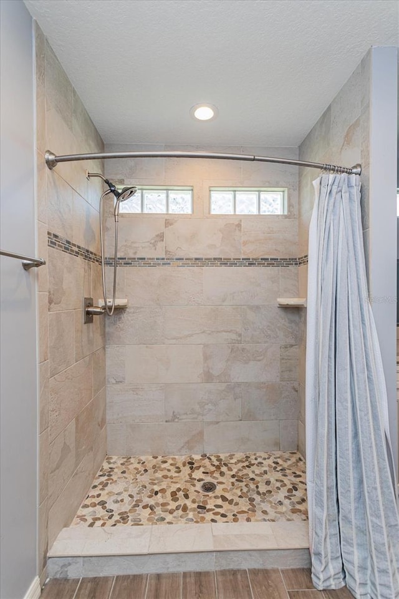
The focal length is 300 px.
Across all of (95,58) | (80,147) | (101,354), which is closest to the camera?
(95,58)

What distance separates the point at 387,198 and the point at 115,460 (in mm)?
2438

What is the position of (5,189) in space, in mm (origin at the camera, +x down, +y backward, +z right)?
(-395, -1087, -701)

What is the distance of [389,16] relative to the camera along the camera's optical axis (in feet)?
4.17

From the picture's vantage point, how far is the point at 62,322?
1.56 m

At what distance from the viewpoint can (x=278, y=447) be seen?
240cm

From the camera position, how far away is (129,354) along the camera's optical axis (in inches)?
92.1

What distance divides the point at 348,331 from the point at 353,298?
157 millimetres

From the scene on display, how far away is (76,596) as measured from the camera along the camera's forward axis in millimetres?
1319

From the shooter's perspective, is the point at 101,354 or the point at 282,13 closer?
the point at 282,13

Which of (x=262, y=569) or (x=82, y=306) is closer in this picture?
(x=262, y=569)

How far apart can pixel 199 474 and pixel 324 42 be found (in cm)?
260

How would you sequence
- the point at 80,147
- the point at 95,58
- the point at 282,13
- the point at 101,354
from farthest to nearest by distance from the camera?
the point at 101,354
the point at 80,147
the point at 95,58
the point at 282,13

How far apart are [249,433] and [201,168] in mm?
2111

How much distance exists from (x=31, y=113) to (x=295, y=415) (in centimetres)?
252

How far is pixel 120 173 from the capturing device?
7.63 feet

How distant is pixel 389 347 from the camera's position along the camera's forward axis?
1.43m

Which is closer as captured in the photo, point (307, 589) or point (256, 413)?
point (307, 589)

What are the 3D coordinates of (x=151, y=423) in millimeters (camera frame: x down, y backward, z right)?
(973, -2355, -378)

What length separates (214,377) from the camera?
7.76ft

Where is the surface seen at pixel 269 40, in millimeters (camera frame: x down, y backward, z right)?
(-1190, -1386, 320)

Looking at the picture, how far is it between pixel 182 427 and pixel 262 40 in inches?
96.2

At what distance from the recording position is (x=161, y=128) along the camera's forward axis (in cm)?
212
